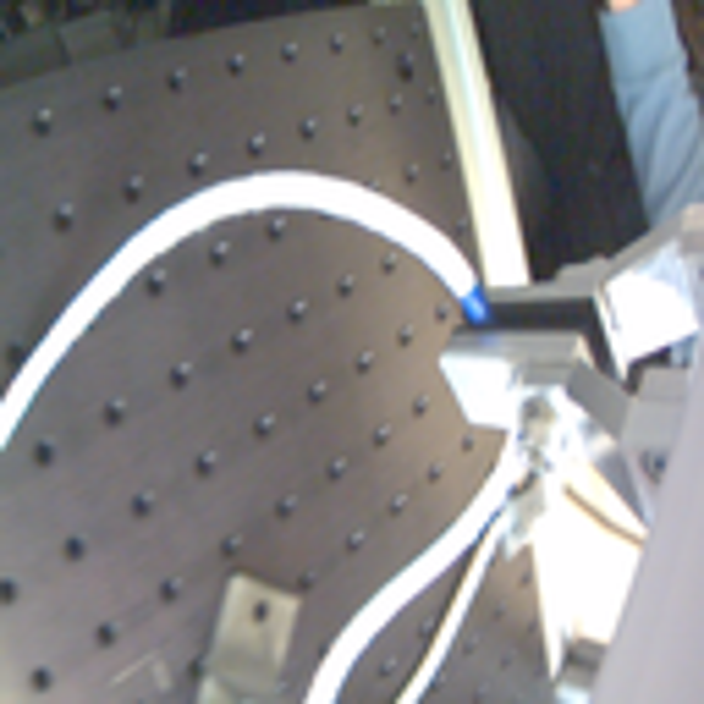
Q1. What's the 3D distance the bracket at [250, 640] to the point at [41, 409] (centimeters)? Format: JSON
A1. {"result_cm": 10}

Q2. Estimate depth: the bracket at [250, 640]. Give it in centimeters. Format: JSON
A2. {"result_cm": 20}

Q3. Okay, the point at [272, 266] versus the point at [41, 409]: which one's closer to the camera? Format: JSON
A3. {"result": "point at [41, 409]"}

Q4. depth from camera for the point at [266, 167]
Give it in centimeters. Format: JSON
A4. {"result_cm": 21}

Q5. distance the point at [13, 646] and the point at [272, 266]
Give it in centimeters. Format: JSON
A5. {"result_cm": 13}

Q6. How far into the scene is the point at [552, 668], counting from the camera (centimeters)? Format: JSON
A6. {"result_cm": 34}

Q7. Checking: how far is the point at [552, 668] from the point at [376, 398] (centimeters)? Format: JSON
A7. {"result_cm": 20}

